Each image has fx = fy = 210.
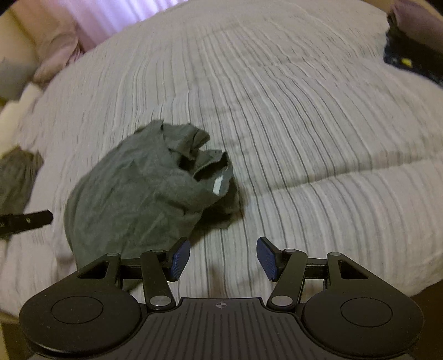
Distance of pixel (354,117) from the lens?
Close to 259 millimetres.

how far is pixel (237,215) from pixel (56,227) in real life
About 393 millimetres apart.

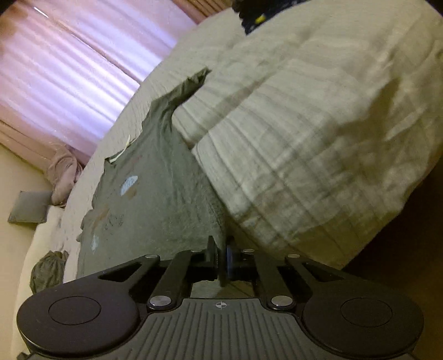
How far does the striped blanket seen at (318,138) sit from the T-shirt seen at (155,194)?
About 198 millimetres.

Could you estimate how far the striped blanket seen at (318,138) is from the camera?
I'd estimate 141 millimetres.

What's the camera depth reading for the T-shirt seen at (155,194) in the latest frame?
Approximately 252 millimetres.

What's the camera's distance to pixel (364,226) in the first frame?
I'd estimate 194 millimetres.

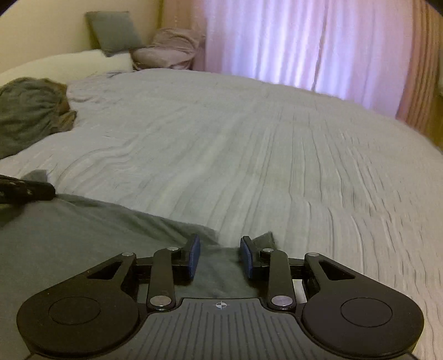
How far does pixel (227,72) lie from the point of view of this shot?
It's 1487 millimetres away.

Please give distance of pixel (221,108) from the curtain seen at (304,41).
Roughly 1289 millimetres in a straight line.

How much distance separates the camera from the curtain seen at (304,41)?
Depth: 1146 millimetres.

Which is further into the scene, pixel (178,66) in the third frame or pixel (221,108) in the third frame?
Pixel (178,66) in the third frame lies farther out.

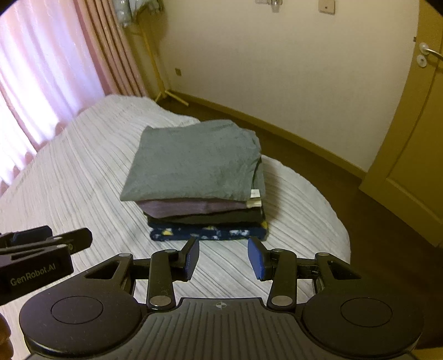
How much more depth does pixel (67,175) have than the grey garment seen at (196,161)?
I'd say 292 millimetres.

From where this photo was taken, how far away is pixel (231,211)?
I'd say 447 millimetres.

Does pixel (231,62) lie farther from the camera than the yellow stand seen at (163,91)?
no

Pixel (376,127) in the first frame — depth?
Close to 241 millimetres.

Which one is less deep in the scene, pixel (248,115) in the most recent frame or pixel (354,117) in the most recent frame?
I'd say pixel (354,117) in the most recent frame.

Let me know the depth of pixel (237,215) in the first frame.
It's roughly 241 millimetres from the lens.

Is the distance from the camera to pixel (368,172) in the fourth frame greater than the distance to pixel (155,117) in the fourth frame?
yes

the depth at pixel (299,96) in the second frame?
About 164 millimetres.

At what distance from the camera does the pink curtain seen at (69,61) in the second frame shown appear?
It's 1210 millimetres away.

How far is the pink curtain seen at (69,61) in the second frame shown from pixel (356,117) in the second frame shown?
I get 2188 millimetres.

